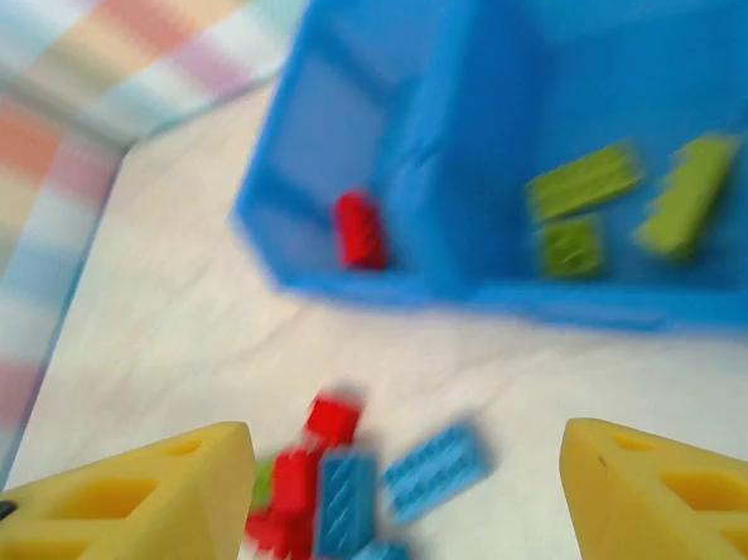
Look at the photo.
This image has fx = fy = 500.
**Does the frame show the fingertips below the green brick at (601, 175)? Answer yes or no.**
Yes.

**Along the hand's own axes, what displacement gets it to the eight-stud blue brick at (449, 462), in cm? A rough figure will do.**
Move the gripper 3 cm right, 16 cm down and 14 cm forward.

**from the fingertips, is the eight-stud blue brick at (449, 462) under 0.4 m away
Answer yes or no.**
yes

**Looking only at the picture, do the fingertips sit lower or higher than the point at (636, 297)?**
The fingertips are lower in the picture.

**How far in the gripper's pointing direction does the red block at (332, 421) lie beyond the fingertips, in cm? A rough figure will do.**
About 19 cm, forward only.

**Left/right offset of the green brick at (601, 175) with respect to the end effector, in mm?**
Estimate: 123 mm right.

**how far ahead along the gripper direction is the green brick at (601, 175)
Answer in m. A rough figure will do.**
Roughly 0.23 m.

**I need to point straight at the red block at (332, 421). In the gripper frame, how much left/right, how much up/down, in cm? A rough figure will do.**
To line the gripper up with the red block at (332, 421) in its own frame, it should move 5 cm left and 18 cm down.

